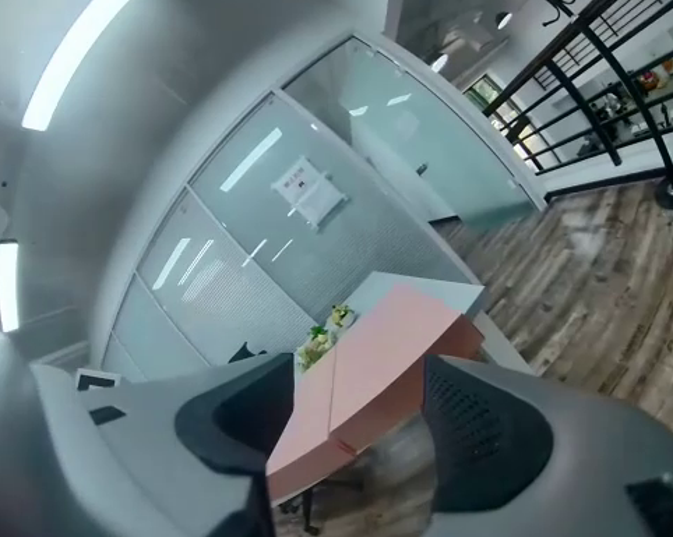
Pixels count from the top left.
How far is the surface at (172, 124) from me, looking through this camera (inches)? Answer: 60.0
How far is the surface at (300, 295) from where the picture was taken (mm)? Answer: 1630
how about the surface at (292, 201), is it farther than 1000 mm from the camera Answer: yes
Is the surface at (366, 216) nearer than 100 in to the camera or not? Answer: yes
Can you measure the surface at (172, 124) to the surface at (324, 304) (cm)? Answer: 227.1
